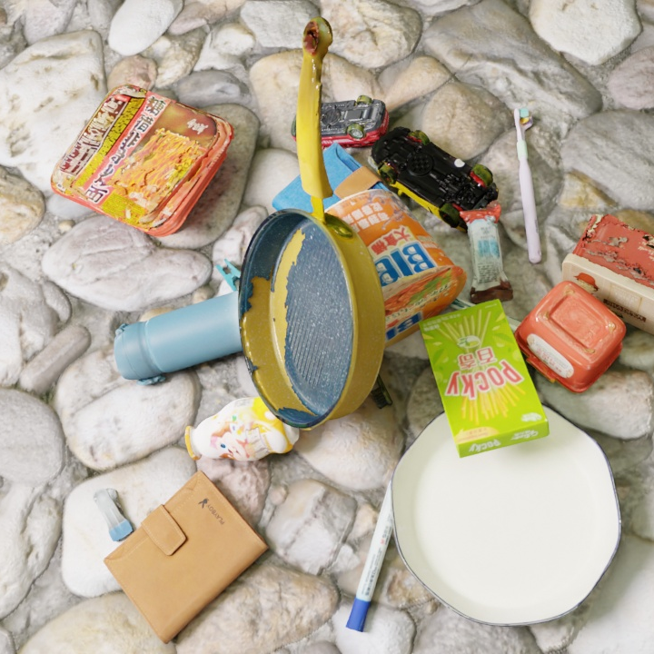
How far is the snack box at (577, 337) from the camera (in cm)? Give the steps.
Opposite edges: (535, 306), (607, 369)
Actual span ≈ 9.1 cm
Apparent span = √((607 - 535)² + (369 - 306)²) = 96 px
Focal length ≈ 830 px
Distance from the camera = focal length · actual span / apparent span = 830 · 9.1 / 96 = 78.7 cm
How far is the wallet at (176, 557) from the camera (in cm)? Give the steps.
Opposite edges: (131, 603), (234, 506)
Actual span ≈ 13.7 cm
Apparent span = √((234 - 131)² + (603 - 506)²) = 141 px
Distance from the camera = focal length · actual span / apparent span = 830 · 13.7 / 141 = 80.6 cm
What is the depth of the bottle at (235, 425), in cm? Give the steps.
Opposite edges: (189, 454), (297, 428)
Actual span ≈ 11.1 cm
Apparent span = √((297 - 189)² + (454 - 428)²) = 111 px
Distance from the camera = focal length · actual span / apparent span = 830 · 11.1 / 111 = 83.0 cm
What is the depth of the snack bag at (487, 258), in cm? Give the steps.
Opposite edges: (491, 202), (505, 301)
Actual span ≈ 10.3 cm
Apparent span = √((505 - 491)² + (301 - 202)²) = 100 px
Distance from the camera = focal length · actual span / apparent span = 830 · 10.3 / 100 = 85.5 cm
